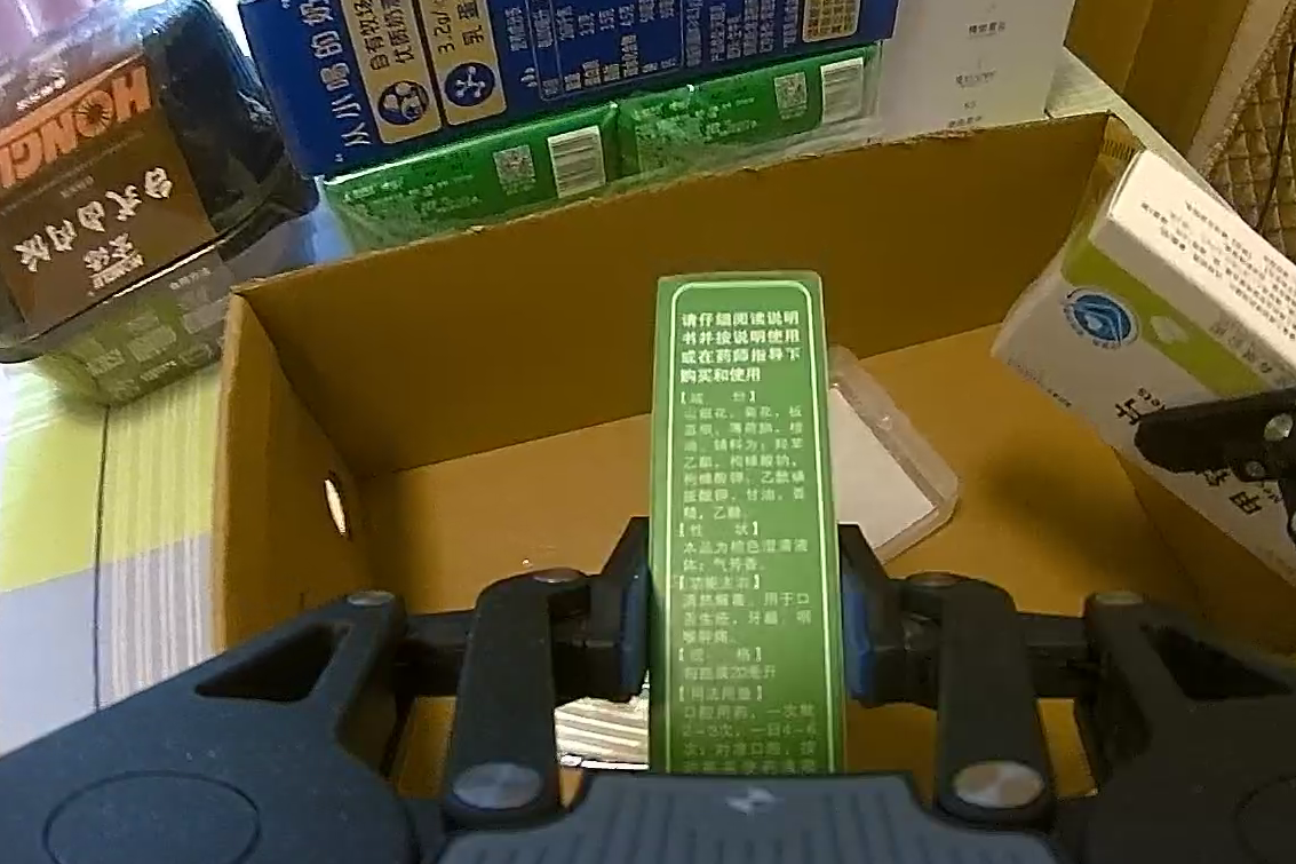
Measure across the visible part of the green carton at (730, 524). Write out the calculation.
Actual size ≈ 2.8 cm
Edge pixels: (651, 525), (834, 523)
Size in the image = √((834 − 651)² + (525 − 523)²) = 183 px
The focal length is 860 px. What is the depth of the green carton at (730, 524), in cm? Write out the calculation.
Distance from the camera = focal length × actual size / size in the image = 860 × 2.8 / 183 = 13.2 cm
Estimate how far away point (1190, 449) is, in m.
0.183
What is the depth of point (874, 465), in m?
0.348
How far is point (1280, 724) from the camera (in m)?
0.060
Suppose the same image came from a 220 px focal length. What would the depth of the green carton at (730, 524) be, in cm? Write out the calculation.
Distance from the camera = focal length × actual size / size in the image = 220 × 2.8 / 183 = 3.4 cm
